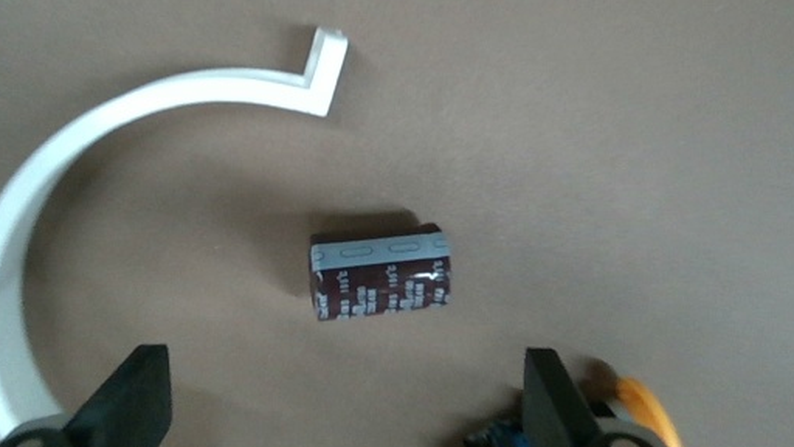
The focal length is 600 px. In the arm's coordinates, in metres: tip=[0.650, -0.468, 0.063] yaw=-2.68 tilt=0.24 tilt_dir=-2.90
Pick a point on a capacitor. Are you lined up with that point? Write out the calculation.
Capacitor: pixel (380, 275)
Where the gripper would land: (326, 324)
Error right in the picture ≈ 0.017 m
Error up in the picture ≈ 0.017 m
Picture right, in the arm's axes = (cos(yaw), sin(yaw)) = (cos(-2.68), sin(-2.68)) = (-0.895, -0.445)
Picture up, in the arm's axes = (-sin(yaw), cos(yaw)) = (0.445, -0.895)
Move = error right * picture right + error up * picture up = 0.017 * (-0.895, -0.445) + 0.017 * (0.445, -0.895) = (-0.008, -0.023) m
New position = tip + move = (0.650, -0.468) + (-0.008, -0.023) = (0.642, -0.491) m
Length of the move = sqrt((-0.008)^2 + (-0.023)^2) = 0.024 m
Lined up (within 0.02 m)? 0.024 >= 0.02, so no
